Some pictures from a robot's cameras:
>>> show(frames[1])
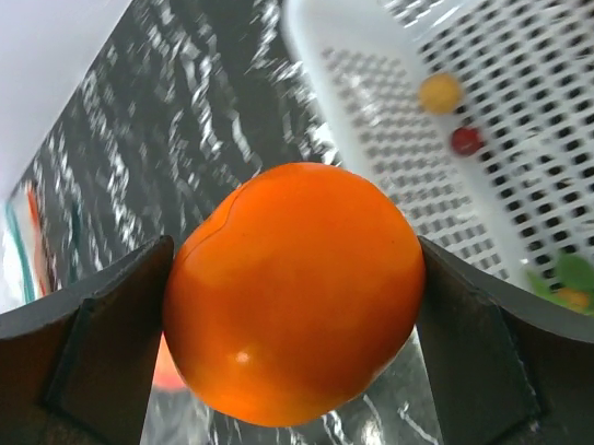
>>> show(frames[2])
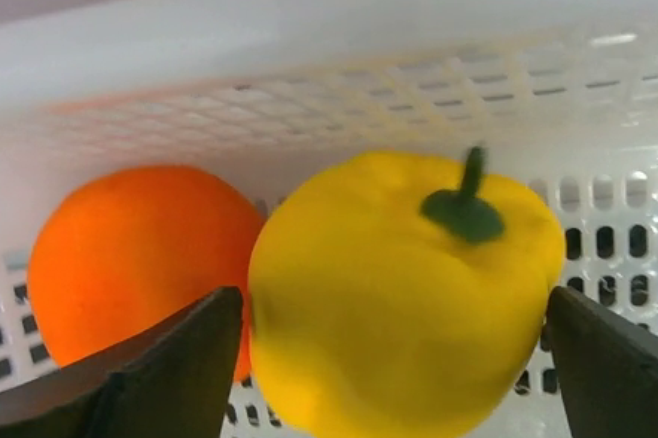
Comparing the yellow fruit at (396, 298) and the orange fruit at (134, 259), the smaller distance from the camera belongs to the yellow fruit.
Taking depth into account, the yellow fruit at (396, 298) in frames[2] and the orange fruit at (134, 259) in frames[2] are 0.075 m apart.
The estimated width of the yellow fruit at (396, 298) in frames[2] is 0.070 m.
